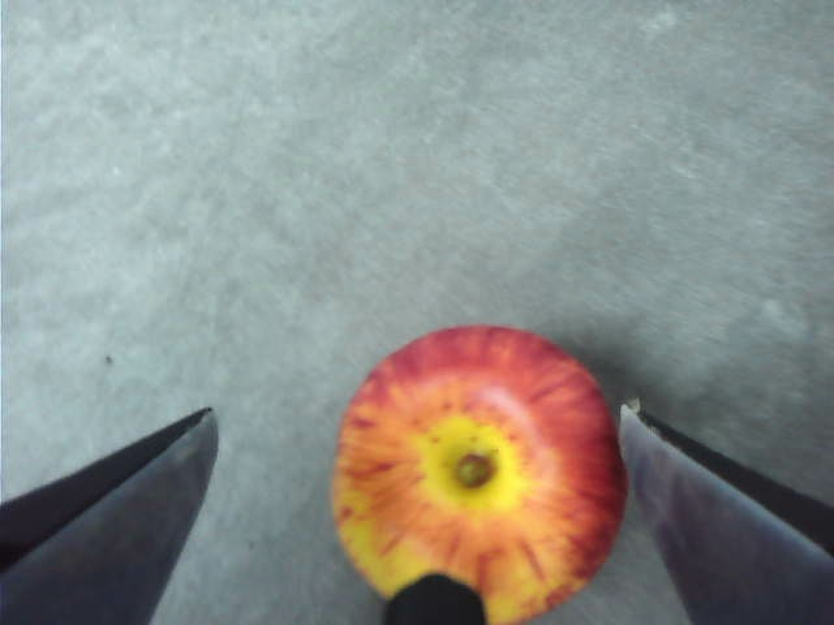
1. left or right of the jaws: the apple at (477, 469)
Right.
